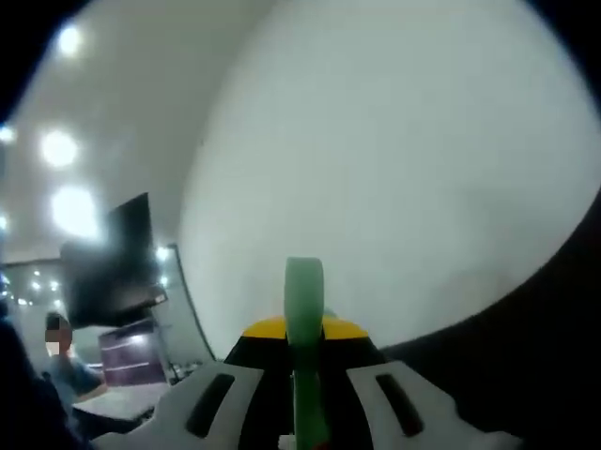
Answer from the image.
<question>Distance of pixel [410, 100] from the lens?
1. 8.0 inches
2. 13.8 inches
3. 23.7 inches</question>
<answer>2</answer>
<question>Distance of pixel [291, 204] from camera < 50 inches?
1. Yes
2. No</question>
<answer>1</answer>
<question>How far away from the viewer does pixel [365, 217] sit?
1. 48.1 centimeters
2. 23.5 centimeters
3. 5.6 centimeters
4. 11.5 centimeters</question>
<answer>1</answer>
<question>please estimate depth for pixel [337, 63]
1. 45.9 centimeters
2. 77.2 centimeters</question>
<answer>1</answer>
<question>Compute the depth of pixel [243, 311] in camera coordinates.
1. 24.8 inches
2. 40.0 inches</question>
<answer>2</answer>
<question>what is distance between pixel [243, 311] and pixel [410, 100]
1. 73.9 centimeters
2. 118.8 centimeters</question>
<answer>2</answer>
